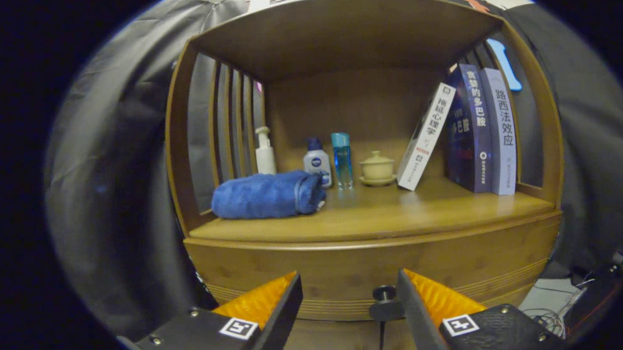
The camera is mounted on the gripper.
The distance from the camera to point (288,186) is 28.6 centimetres.
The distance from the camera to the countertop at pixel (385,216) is 23.3 centimetres.
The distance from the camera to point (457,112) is 31.5 centimetres.
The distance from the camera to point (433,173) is 46.7 centimetres.
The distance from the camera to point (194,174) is 62.2 centimetres.
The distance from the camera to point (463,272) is 16.0 centimetres.
